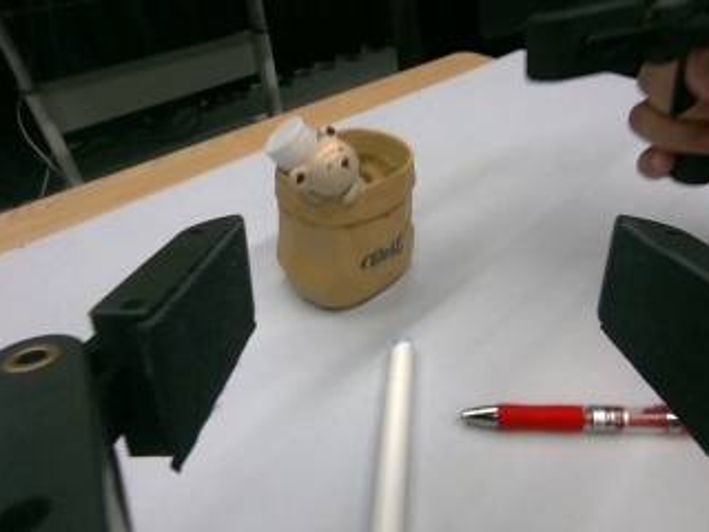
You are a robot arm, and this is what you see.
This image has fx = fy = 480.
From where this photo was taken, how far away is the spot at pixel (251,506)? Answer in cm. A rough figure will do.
approximately 20 centimeters
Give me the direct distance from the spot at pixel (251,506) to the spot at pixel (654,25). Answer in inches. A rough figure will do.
approximately 10 inches
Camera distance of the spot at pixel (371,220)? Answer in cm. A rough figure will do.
approximately 25 centimeters
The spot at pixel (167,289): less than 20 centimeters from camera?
yes
